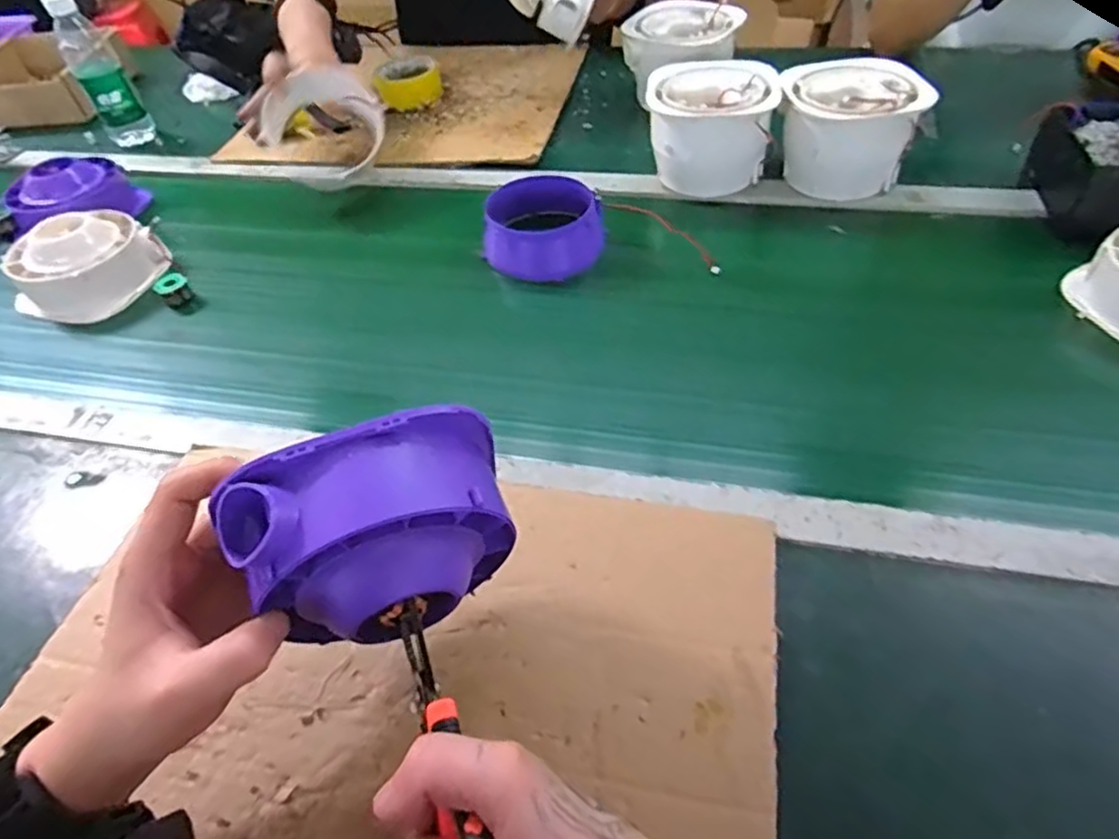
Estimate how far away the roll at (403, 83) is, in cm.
98.5
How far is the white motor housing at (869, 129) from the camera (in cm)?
73.3
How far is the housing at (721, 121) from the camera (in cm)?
74.2
